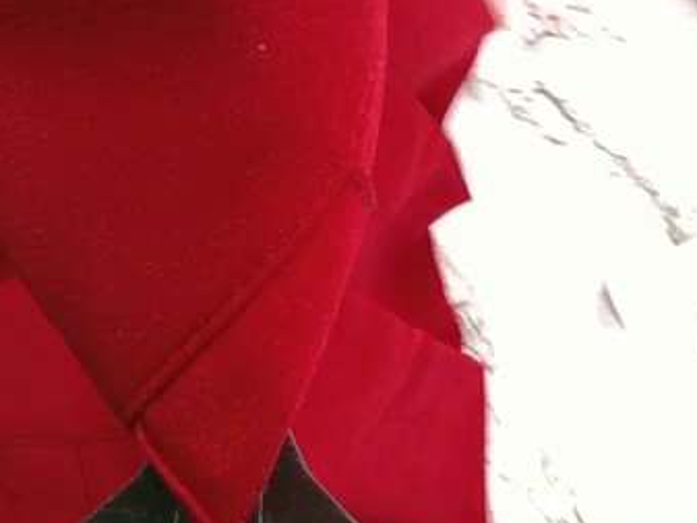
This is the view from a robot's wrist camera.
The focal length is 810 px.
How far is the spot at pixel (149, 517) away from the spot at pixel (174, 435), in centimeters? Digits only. 1.0
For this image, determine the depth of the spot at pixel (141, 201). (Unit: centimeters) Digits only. 9.3
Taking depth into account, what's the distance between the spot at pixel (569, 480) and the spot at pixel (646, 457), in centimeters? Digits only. 4.0
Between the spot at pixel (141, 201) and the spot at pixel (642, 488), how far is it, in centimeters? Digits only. 37.3
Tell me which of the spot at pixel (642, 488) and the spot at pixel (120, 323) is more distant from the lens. spot at pixel (642, 488)
